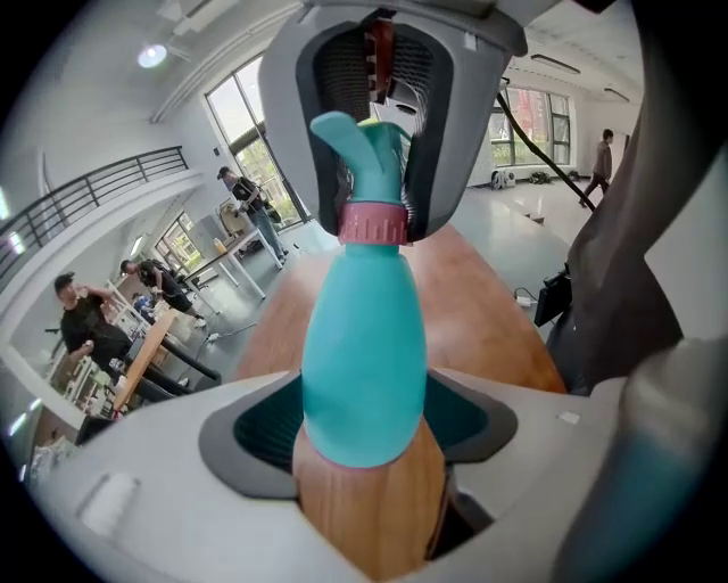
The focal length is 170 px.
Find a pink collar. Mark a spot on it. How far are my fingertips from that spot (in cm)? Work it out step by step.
Where the fingertips would meet: at (375, 366), depth ≈ 11.0 cm
Pink collar: at (372, 224), depth ≈ 6.2 cm
Ahead = object depth − fingertip depth = 6.2 − 11.0 = -4.8 cm
Right of the fingertips ≈ -0.5 cm
Down from the fingertips ≈ -7.7 cm
Distance = √(ahead² + right² + down²) = √((-4.8)² + (-0.5)² + (-7.7)²) = 9.1 cm
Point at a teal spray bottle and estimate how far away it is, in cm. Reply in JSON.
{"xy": [362, 341], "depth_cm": 6.3}
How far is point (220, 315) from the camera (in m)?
2.16
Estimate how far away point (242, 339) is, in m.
1.57
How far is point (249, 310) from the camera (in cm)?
197.9
